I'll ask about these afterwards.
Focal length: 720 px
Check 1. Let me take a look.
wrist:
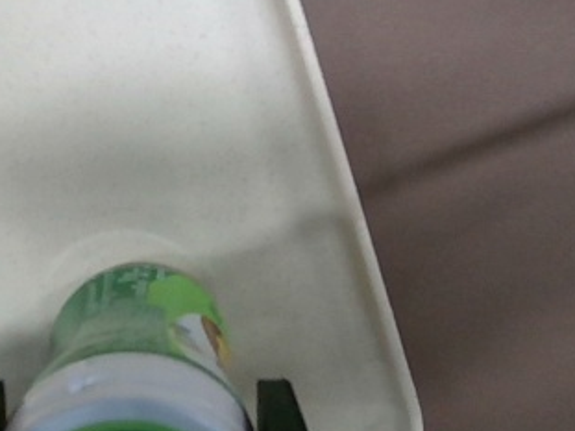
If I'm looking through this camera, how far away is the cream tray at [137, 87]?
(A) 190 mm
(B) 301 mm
(A)
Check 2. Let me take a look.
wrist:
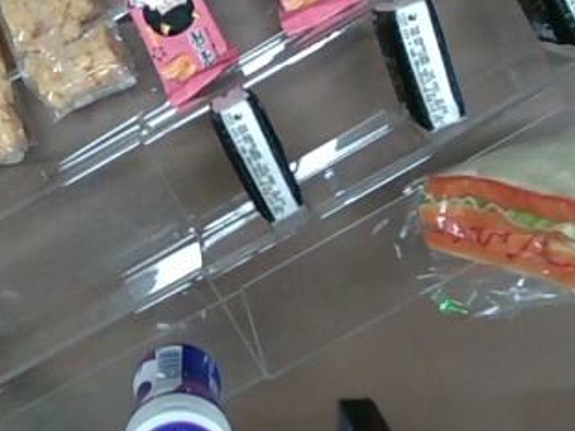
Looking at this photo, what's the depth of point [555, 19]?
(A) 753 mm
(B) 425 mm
(B)
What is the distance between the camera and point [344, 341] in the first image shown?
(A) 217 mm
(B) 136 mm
(A)
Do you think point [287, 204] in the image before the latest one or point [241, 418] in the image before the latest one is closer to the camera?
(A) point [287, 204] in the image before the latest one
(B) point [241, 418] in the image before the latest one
(B)
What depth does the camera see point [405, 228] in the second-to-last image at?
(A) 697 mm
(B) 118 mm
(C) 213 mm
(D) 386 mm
(C)
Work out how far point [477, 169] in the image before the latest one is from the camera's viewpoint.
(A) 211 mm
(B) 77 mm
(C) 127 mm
(A)
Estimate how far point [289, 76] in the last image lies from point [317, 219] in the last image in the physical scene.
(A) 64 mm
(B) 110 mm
(B)
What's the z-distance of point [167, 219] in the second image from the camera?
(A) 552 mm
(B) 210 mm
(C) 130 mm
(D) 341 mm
(A)
